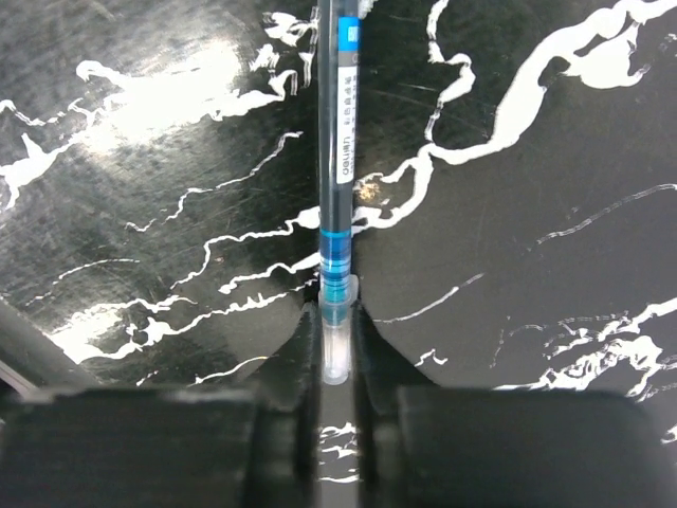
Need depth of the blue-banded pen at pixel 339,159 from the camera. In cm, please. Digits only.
11.5
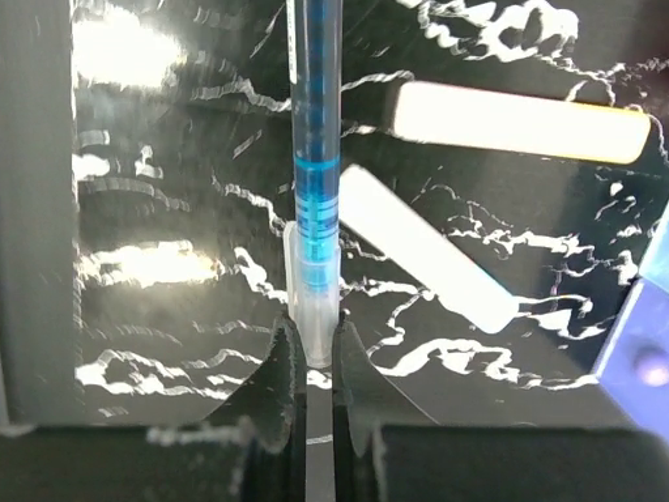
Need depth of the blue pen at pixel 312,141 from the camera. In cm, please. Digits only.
10.6
